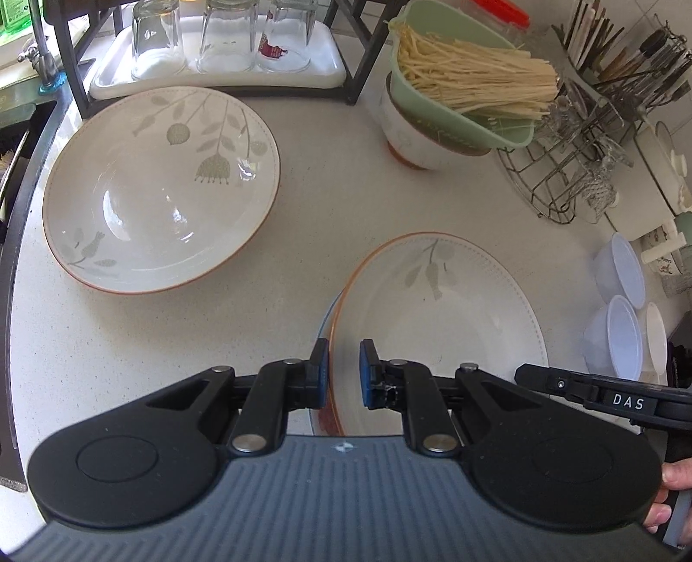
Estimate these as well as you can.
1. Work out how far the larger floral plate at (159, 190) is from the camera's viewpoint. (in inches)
about 9 in
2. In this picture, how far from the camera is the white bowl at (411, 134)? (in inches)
about 9 in
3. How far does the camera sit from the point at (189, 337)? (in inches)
about 8 in
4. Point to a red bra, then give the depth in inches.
no red bra in this image
